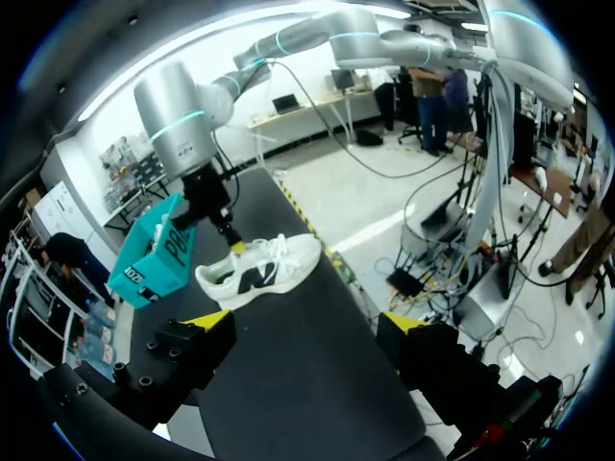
what is distance of the point at (200,157) to the camera
(A) 37.5 cm
(B) 25.0 cm
B
For this image, is the camera closer to the point at (394,379) or not, when compared with the point at (245,366)?
(A) No
(B) Yes
B
what depth is the point at (400,254) at
(A) 289.9 cm
(B) 182.6 cm
(C) 460.5 cm
(D) 114.9 cm
D
I'd like the distance from the camera to the point at (227,196).
(A) 31.5 cm
(B) 62.1 cm
A
Need to know the nearer one: the point at (436,272) or the point at (322,379).
(A) the point at (436,272)
(B) the point at (322,379)
B
Give the 3D distance separating the point at (322,379) and the point at (400,254).
(A) 258.6 cm
(B) 102.9 cm
(C) 163.1 cm
B
